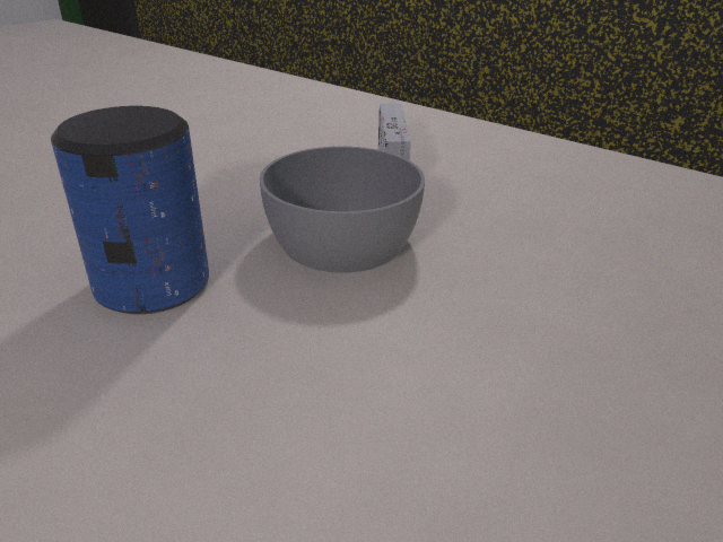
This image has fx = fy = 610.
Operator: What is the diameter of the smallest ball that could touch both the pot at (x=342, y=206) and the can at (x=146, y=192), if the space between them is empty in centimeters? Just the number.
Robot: 4
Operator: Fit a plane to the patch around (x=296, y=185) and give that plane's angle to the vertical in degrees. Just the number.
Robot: 13
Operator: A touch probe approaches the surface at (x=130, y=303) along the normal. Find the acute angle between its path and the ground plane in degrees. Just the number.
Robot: 0
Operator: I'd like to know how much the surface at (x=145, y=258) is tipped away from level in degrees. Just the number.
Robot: 90
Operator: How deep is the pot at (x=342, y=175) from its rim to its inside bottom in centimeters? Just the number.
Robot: 5
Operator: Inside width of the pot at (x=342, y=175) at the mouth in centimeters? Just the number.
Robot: 11
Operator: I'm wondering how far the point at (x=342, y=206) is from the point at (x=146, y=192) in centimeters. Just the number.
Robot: 19
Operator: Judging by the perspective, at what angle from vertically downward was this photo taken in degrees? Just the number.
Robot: 58
